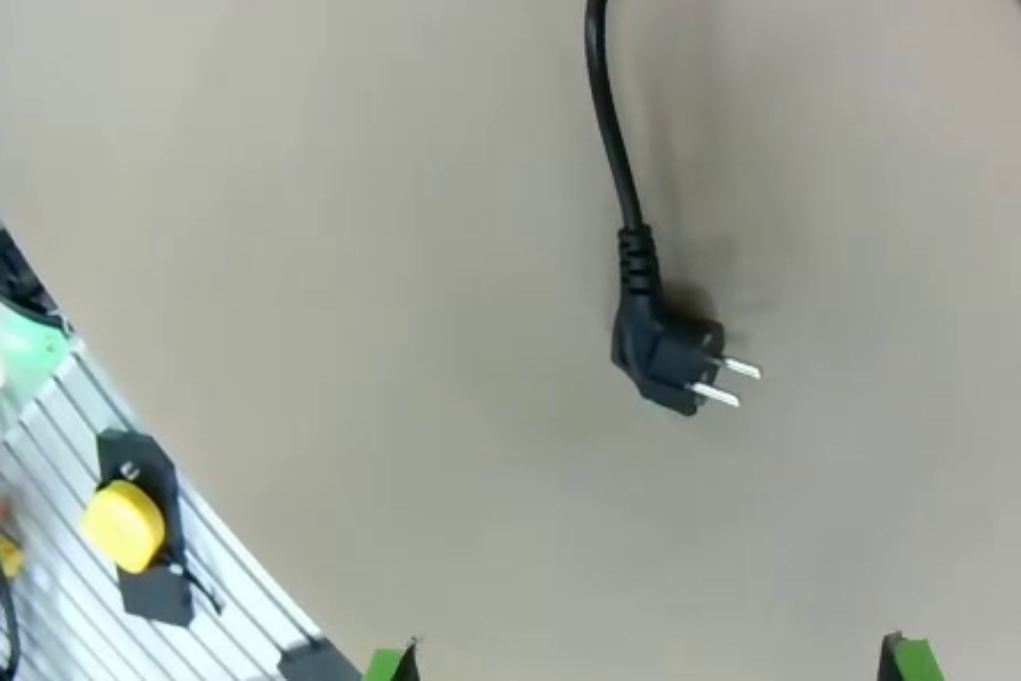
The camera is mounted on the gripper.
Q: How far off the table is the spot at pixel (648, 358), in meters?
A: 0.027 m
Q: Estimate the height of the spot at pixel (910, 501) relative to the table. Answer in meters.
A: 0.000 m
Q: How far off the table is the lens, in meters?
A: 0.306 m
